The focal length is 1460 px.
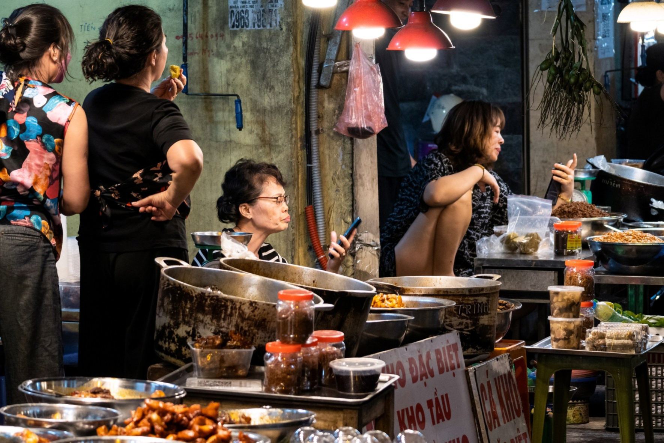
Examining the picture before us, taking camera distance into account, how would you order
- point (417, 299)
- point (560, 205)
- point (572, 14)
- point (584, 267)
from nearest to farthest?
point (417, 299), point (584, 267), point (572, 14), point (560, 205)

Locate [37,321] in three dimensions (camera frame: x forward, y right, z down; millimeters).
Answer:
(5443, -1097, 373)

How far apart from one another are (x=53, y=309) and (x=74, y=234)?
5802mm

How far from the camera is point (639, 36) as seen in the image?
18189 millimetres

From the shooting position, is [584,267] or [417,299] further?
[584,267]

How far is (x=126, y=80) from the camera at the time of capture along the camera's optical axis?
19.2 ft

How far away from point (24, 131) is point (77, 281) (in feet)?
6.86

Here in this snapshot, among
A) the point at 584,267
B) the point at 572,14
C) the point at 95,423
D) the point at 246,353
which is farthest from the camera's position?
the point at 572,14

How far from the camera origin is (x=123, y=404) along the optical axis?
3229 millimetres

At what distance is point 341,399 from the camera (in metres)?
3.69

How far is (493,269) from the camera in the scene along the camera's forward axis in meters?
8.58

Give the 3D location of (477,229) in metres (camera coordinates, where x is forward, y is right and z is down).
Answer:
(9.84, 0.98, 0.05)

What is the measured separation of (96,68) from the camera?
5682 millimetres

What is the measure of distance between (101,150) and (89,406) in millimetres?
2659

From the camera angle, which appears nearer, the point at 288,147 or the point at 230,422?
the point at 230,422

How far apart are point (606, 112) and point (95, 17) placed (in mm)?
6948

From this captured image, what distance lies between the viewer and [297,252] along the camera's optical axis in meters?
10.7

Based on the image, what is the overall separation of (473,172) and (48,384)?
596cm

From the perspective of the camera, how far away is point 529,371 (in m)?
8.45

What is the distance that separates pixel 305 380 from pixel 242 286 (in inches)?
31.9

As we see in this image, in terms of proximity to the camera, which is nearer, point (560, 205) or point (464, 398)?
point (464, 398)

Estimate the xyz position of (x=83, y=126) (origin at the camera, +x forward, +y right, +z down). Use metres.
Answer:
(5.59, -0.95, -0.36)

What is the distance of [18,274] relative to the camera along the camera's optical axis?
5366 mm
